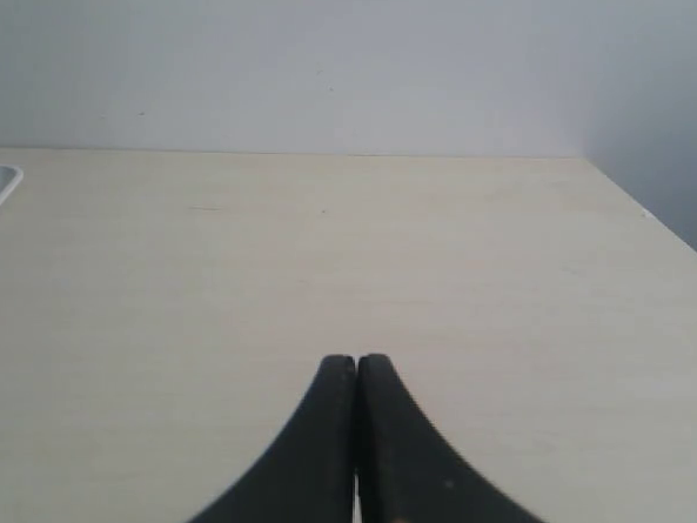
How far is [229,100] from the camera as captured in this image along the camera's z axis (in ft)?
2.113

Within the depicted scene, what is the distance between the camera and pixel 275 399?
0.368 m

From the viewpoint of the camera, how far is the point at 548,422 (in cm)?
36.9

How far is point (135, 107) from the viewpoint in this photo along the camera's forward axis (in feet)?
2.097

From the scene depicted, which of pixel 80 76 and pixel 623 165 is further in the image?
pixel 623 165

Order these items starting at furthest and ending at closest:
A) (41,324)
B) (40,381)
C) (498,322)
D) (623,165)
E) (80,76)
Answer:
(623,165), (80,76), (498,322), (41,324), (40,381)

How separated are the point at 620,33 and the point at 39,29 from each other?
24.35 inches

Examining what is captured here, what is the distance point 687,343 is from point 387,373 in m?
0.425

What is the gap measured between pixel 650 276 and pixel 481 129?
269mm

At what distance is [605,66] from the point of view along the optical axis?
2.179ft

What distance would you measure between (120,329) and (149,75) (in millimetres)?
329

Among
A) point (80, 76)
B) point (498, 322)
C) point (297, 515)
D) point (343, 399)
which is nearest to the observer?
point (297, 515)

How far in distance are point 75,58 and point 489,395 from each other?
528mm

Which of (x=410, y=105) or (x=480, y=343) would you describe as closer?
(x=480, y=343)

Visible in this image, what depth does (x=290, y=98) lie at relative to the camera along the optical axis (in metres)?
0.649

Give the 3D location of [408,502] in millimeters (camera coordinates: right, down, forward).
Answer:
(7, 28, 69)

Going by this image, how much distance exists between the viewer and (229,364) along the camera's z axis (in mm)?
390

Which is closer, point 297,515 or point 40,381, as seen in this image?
point 297,515

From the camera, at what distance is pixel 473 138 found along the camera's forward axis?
2.303ft

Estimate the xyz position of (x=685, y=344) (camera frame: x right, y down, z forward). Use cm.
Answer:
(25.5, 6.3, 44.5)

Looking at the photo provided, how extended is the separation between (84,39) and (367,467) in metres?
0.625

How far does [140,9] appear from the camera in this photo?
0.580 m

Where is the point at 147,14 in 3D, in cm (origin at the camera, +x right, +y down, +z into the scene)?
(-20.4, -25.0, 58.3)
